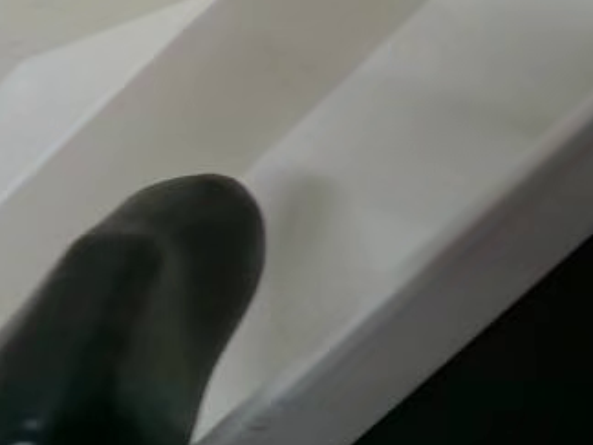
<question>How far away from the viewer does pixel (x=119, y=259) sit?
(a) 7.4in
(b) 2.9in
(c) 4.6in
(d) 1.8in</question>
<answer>(b) 2.9in</answer>
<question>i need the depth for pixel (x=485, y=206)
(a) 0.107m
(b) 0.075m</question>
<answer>(b) 0.075m</answer>
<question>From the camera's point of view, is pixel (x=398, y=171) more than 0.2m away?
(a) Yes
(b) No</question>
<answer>(b) No</answer>
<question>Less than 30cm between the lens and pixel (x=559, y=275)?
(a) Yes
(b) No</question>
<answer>(a) Yes</answer>
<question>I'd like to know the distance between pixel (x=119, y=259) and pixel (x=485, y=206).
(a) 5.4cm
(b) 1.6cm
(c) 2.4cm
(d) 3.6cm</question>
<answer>(d) 3.6cm</answer>
